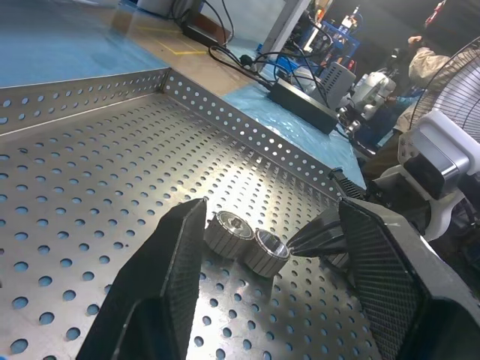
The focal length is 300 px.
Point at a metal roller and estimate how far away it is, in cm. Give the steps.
Location: (229, 232)
Edge pixels: (210, 223), (245, 246)
Span in the image = √((245 − 210)² + (246 − 223)²) = 42 px
Physical span ≈ 3.3 cm
Distance = focal length × physical span ÷ span in the image = 300 × 3.3 ÷ 42 = 23.6 cm
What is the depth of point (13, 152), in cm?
20.7
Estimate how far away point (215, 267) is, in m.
0.222
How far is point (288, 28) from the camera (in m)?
0.870
